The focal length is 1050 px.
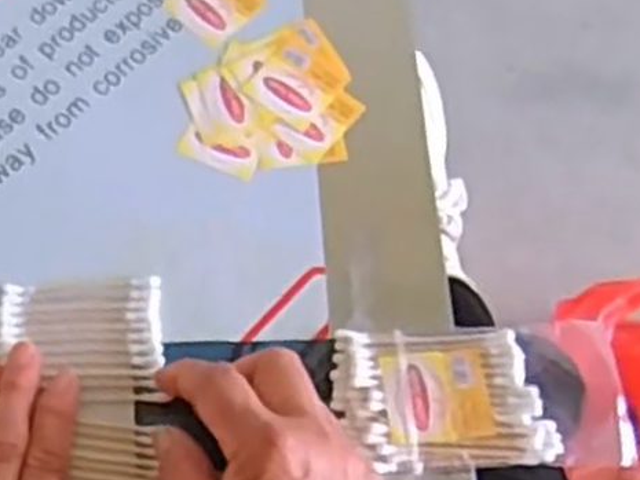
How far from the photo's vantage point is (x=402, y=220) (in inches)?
20.37

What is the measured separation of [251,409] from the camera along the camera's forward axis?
1.344 ft

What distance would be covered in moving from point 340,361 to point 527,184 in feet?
2.08

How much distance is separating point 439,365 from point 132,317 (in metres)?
0.14

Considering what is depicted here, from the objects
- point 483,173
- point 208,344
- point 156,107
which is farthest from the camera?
point 483,173

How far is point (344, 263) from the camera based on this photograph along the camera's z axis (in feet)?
1.64

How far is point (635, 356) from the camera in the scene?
86.5 centimetres

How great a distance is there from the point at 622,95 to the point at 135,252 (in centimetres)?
74.0

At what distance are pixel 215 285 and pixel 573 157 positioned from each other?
671 millimetres

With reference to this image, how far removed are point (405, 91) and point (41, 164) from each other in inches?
7.44

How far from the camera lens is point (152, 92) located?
0.53 m

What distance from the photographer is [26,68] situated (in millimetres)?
523

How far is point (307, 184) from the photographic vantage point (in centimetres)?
51.7

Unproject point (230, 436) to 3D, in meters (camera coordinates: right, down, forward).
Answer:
(-0.035, 0.076, 0.409)

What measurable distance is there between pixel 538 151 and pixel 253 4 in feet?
1.95

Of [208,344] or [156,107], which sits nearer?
[208,344]

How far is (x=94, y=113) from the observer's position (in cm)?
51.9

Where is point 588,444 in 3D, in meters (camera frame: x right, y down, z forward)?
(0.112, 0.087, 0.469)

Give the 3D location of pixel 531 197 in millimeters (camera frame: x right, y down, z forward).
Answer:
(203, -43, 1066)

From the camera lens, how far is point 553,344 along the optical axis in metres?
0.48

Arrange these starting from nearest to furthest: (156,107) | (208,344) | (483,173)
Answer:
(208,344)
(156,107)
(483,173)

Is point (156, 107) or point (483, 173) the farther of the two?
point (483, 173)
